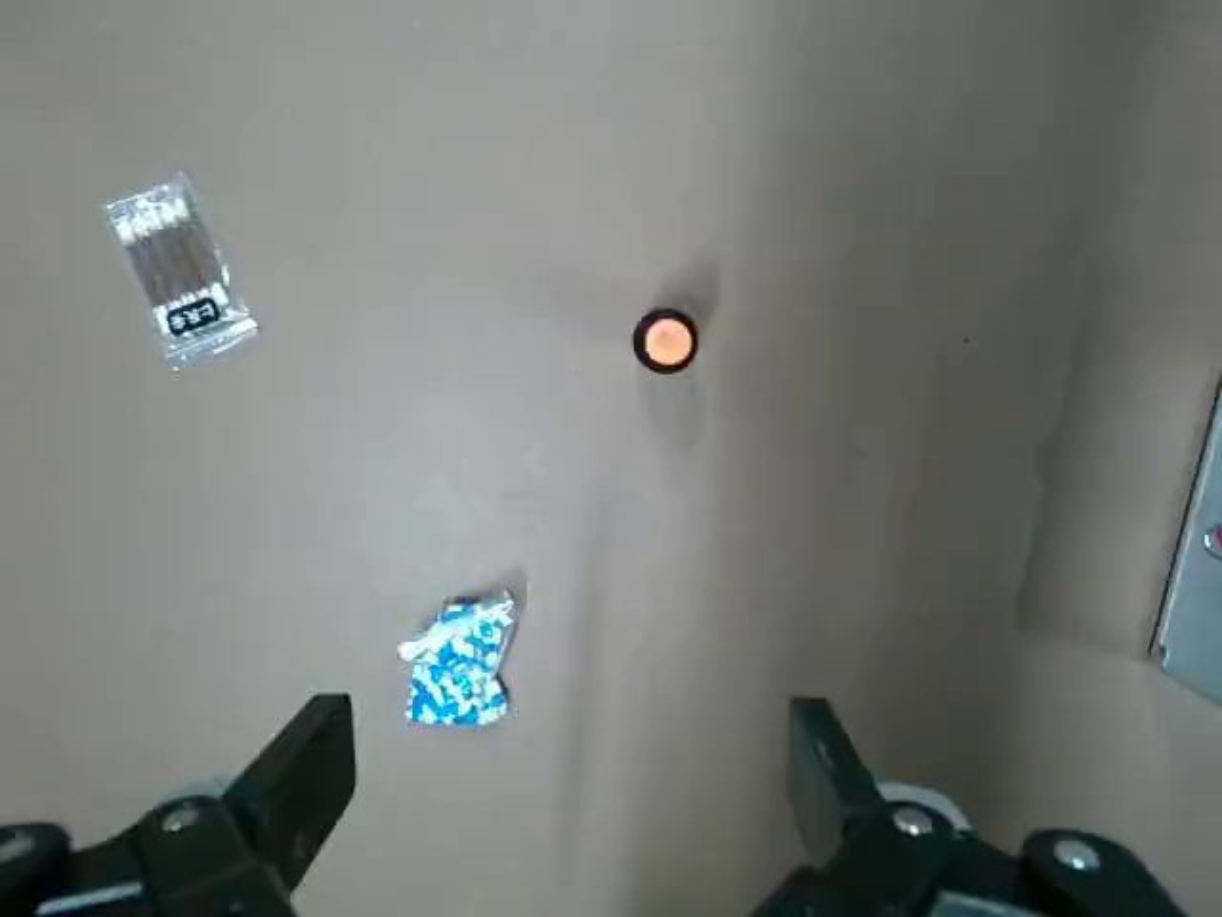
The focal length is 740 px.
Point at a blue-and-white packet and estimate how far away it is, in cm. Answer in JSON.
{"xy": [457, 663], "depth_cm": 59.6}
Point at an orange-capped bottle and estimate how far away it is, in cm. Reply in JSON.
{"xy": [665, 341], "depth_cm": 47.7}
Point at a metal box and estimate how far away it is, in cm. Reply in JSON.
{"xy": [1192, 556], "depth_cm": 57.5}
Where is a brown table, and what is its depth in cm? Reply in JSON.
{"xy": [858, 230], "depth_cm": 55.2}
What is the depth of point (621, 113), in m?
0.538
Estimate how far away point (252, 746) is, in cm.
63.2
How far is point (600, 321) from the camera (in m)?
0.565
